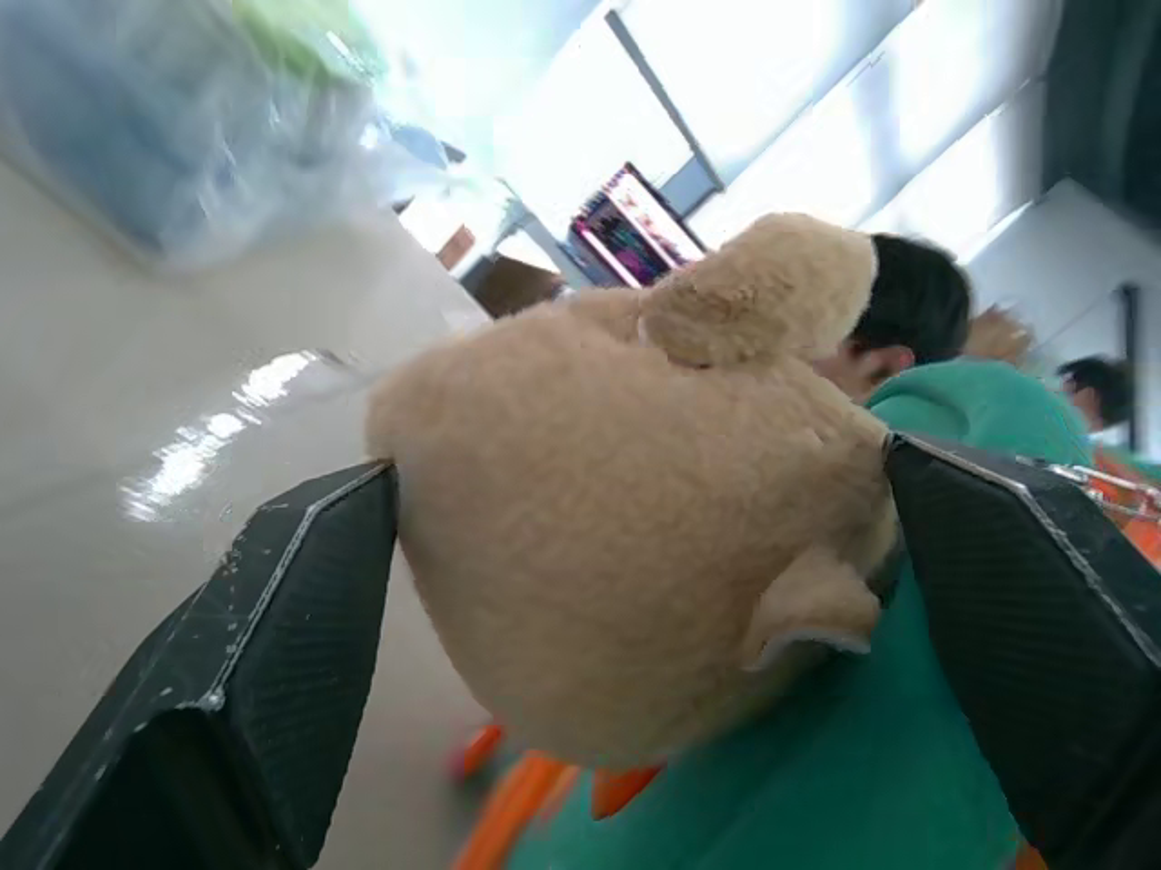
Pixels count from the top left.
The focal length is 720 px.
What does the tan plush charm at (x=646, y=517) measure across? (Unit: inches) 2.8 in
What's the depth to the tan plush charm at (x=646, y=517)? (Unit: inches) 3.8 in
